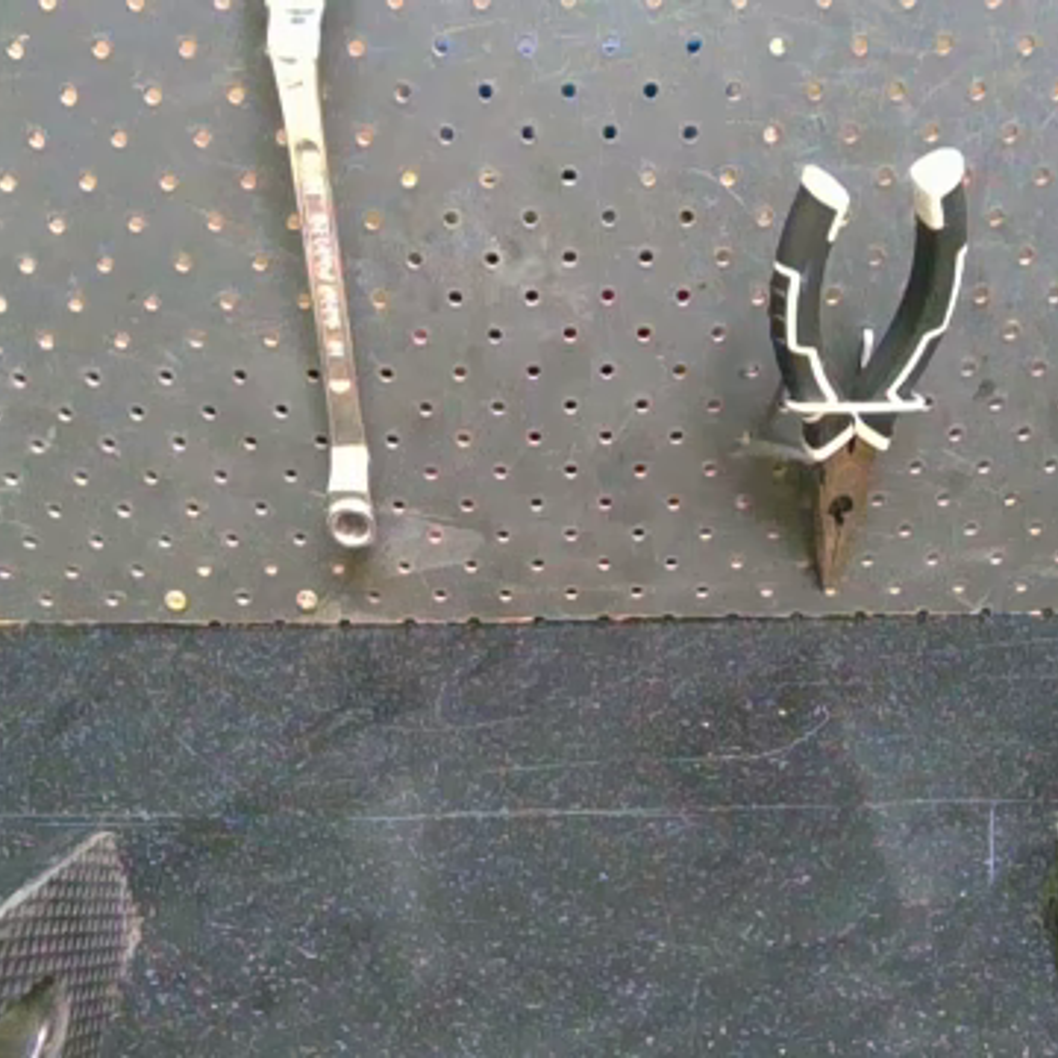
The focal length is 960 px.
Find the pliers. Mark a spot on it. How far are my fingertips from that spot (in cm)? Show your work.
Where the fingertips would meet: at (567, 884), depth: about 9.6 cm
Pliers: at (850, 386), depth: about 33.9 cm
Ahead = object depth - fingertip depth = 33.9 - 9.6 = 24.3 cm
Right of the fingertips: about 10.2 cm
Down from the fingertips: about -8.8 cm
Total distance = sqrt(ahead^2 + right^2 + down^2) = sqrt(24.3^2 + 10.2^2 + (-8.8)^2) = 27.8 cm
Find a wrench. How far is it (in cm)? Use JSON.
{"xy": [295, 60], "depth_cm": 27.3}
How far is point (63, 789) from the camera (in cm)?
30.8
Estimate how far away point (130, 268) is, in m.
0.317
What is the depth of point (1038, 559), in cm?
37.7
